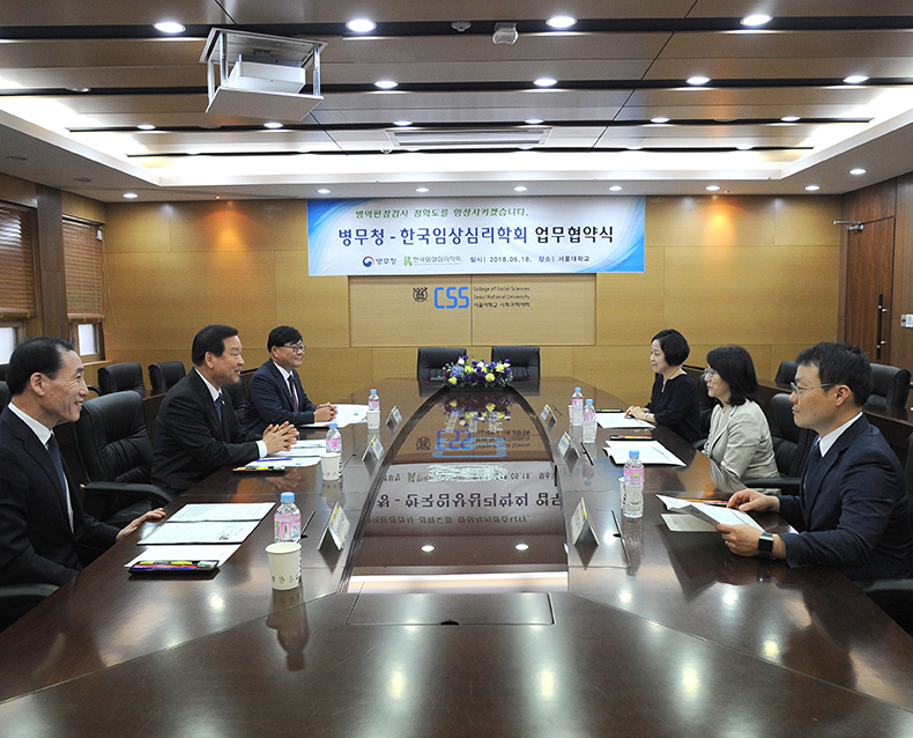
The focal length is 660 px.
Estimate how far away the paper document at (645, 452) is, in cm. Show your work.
Endpoints: (603, 448), (685, 465)
Actual span ≈ 37.8 cm
Span in pixels = √((685 − 603)² + (465 − 448)²) = 84 px
Distance = focal length × actual span / span in pixels = 660 × 37.8 / 84 = 297.0 cm
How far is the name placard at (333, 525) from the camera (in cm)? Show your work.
Endpoints: (338, 502), (319, 550)
Actual span ≈ 14.6 cm
Span in pixels = √((338 − 319)² + (550 − 502)²) = 52 px
Distance = focal length × actual span / span in pixels = 660 × 14.6 / 52 = 185.3 cm
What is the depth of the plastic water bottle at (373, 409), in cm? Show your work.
Endpoints: (373, 388), (373, 429)
Actual span ≈ 23.3 cm
Span in pixels = 429 − 388 = 41 px
Distance = focal length × actual span / span in pixels = 660 × 23.3 / 41 = 375.1 cm
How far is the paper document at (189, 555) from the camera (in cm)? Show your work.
Endpoints: (125, 567), (240, 545)
Actual span ≈ 31.8 cm
Span in pixels = √((240 − 125)² + (567 − 545)²) = 117 px
Distance = focal length × actual span / span in pixels = 660 × 31.8 / 117 = 179.4 cm
